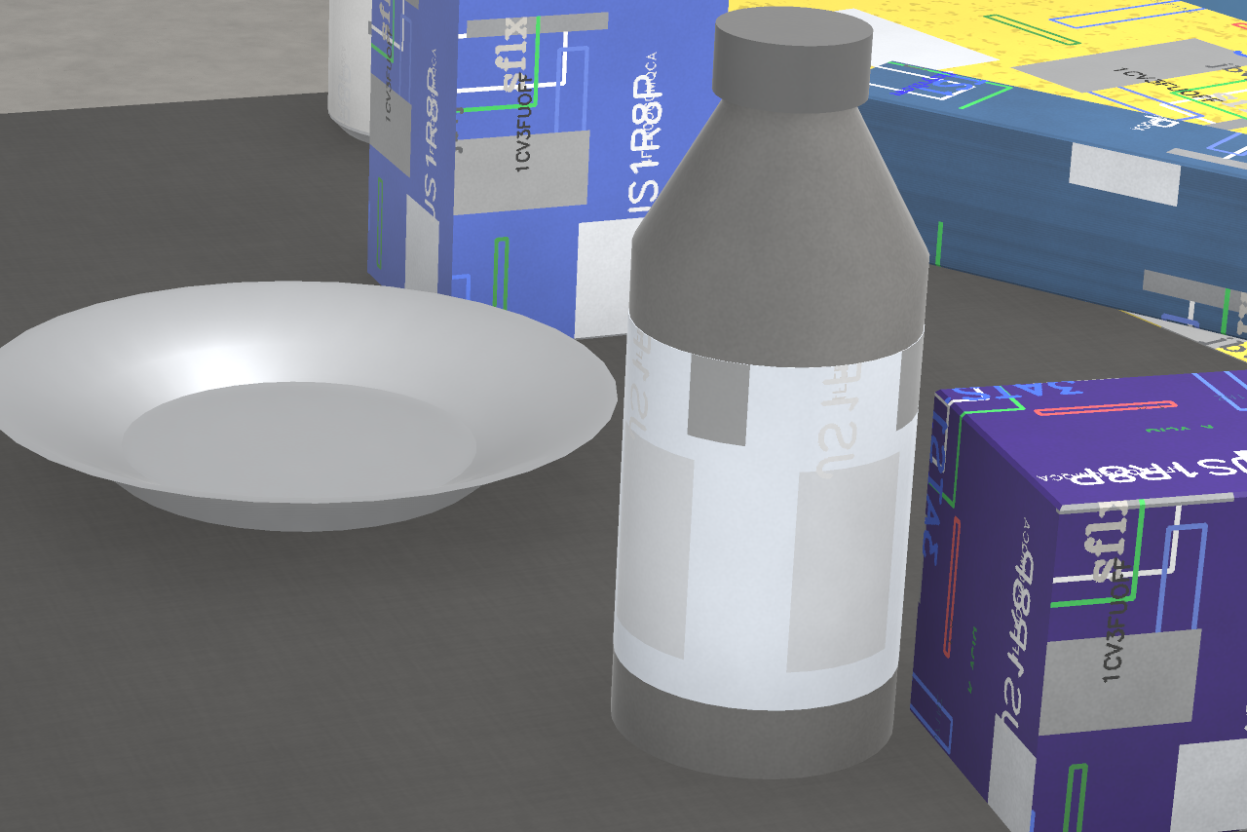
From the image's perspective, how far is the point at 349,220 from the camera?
1011 mm

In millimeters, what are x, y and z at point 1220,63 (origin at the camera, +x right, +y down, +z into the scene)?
(209, -123, 1220)

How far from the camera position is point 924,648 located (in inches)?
27.78

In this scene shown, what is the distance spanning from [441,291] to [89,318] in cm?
9.6

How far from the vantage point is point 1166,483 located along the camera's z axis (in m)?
0.65

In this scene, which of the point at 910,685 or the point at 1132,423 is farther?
the point at 910,685

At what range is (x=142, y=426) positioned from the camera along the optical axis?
2.752 feet

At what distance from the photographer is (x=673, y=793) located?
0.68m

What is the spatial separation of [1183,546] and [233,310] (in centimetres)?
31.8

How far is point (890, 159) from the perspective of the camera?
0.99 meters

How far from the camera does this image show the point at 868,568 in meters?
0.68

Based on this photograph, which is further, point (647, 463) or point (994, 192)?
point (994, 192)

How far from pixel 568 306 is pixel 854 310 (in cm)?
26.9

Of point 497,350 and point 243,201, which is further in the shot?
point 243,201

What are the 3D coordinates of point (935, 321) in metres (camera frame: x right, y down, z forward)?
(0.085, -0.026, 0.949)

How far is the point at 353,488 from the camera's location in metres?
0.81

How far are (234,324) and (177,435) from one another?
56 millimetres
